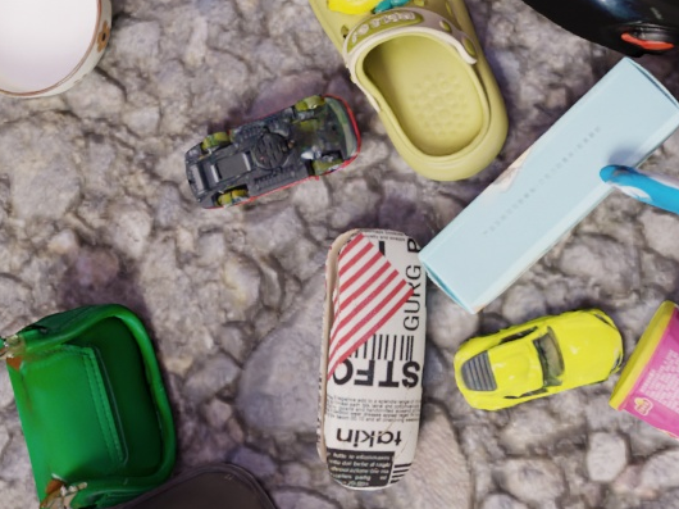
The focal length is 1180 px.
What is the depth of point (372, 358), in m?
0.72
